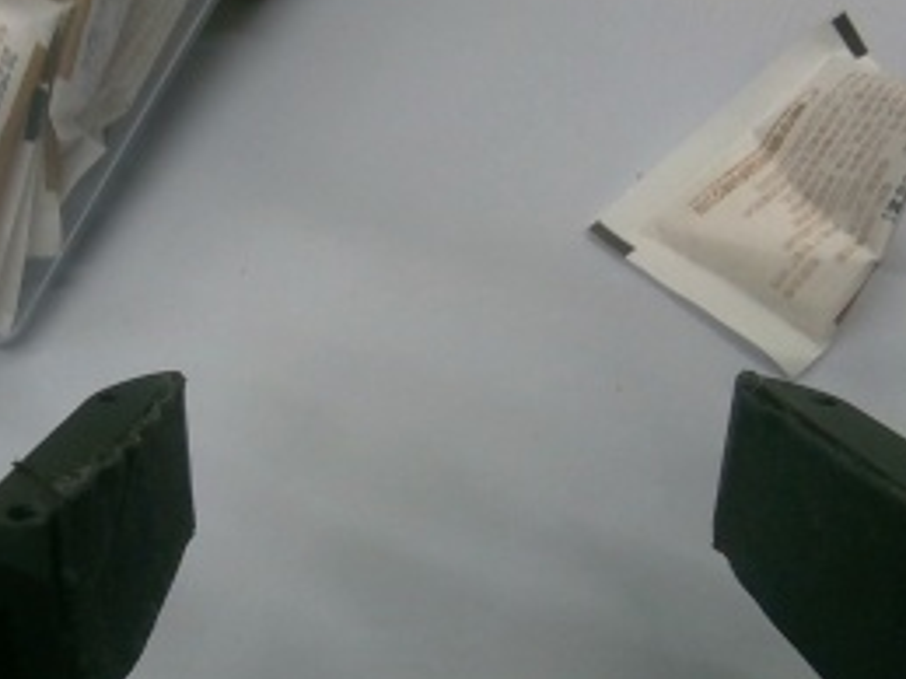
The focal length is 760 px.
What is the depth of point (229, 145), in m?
0.179
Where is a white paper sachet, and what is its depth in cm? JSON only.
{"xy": [757, 218], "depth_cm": 14.6}
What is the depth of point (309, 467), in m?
0.134
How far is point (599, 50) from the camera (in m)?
0.188
